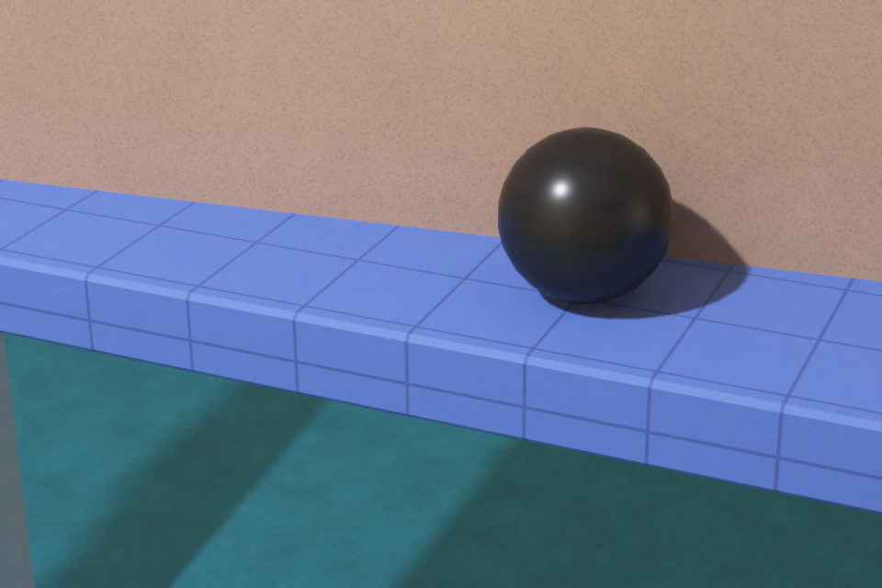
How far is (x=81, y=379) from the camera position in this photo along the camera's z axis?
211.9 centimetres

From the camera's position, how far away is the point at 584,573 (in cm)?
174.2

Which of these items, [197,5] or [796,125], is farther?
[197,5]

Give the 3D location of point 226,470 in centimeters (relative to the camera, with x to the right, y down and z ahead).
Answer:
(-23.0, 19.0, 192.6)

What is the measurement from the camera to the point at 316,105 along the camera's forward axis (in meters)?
0.636

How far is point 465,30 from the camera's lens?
1.993 ft

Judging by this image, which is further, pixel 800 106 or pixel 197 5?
pixel 197 5

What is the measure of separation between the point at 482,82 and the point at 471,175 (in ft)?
0.114

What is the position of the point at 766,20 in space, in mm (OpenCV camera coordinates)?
(104, -88, 574)

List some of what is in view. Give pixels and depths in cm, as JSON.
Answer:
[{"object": "ball", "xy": [585, 215], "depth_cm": 55.0}]

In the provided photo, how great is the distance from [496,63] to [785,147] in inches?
3.96

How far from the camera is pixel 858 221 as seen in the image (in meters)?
0.592

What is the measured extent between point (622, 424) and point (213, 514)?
134.7 cm

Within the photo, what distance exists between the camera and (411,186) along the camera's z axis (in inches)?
25.11

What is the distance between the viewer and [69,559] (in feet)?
5.818

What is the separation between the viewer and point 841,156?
585 mm

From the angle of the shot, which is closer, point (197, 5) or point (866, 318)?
point (866, 318)

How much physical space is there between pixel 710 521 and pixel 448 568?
27.9 cm
